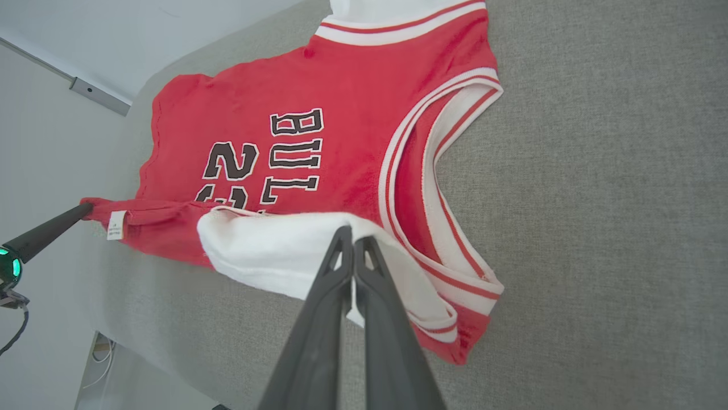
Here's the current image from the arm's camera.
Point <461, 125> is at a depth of 18.1 centimeters.
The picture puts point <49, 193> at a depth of 72.6 centimeters.
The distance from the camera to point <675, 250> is 12.3 centimeters.
